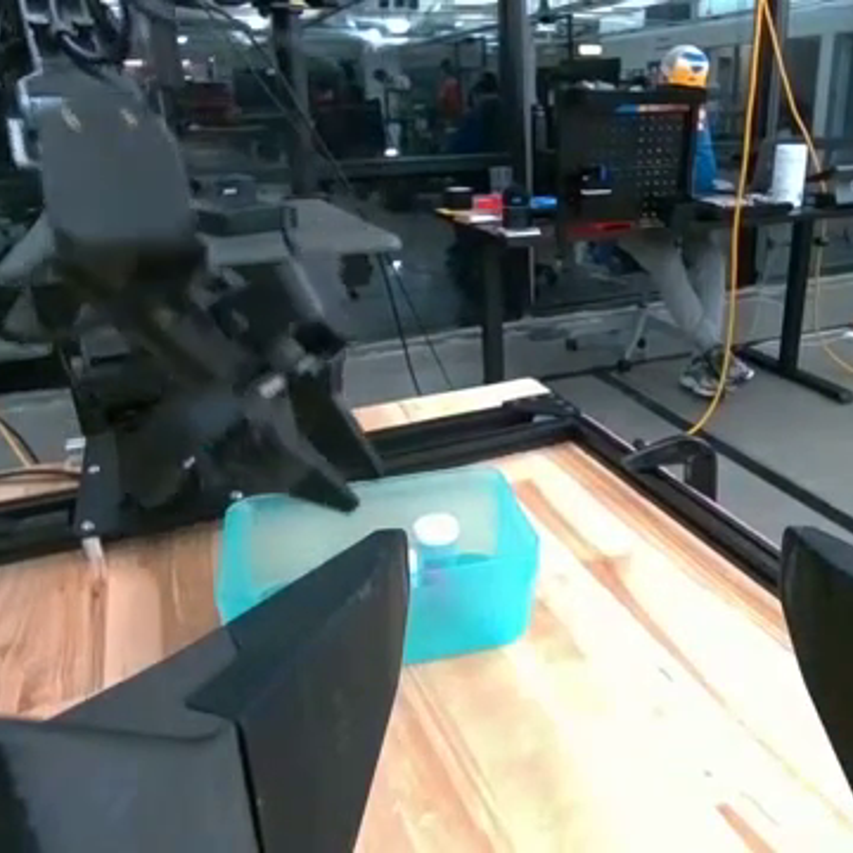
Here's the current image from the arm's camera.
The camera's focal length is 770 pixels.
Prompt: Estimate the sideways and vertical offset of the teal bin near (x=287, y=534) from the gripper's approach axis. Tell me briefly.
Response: Go 16.9 cm left and 18.2 cm down.

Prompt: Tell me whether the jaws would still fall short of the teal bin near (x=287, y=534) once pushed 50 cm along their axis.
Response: nope

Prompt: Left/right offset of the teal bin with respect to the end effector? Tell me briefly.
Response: 16.9 cm left or so.

